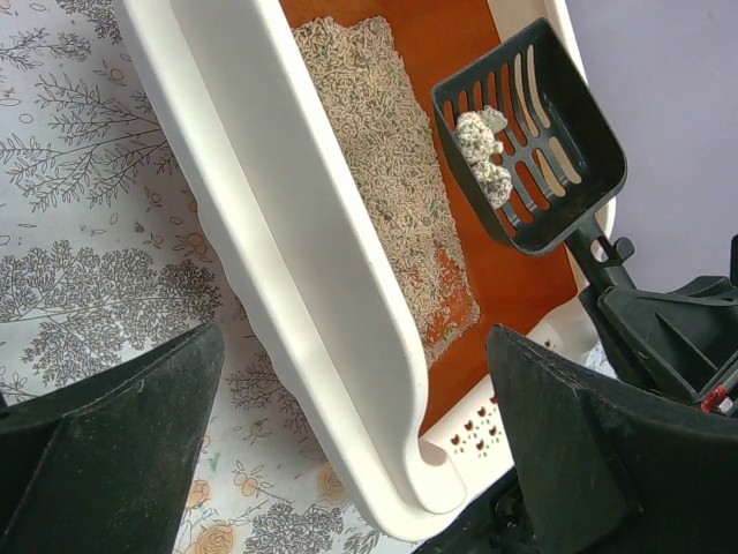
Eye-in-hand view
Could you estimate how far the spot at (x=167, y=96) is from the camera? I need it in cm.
Roughly 20.5cm
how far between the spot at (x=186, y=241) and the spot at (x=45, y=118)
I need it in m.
Roughly 0.109m
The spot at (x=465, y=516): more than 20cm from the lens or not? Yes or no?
Yes
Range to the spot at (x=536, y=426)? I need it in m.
Roughly 0.110m
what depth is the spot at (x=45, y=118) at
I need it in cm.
Roughly 27.1cm
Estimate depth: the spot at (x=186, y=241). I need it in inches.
Roughly 12.4in
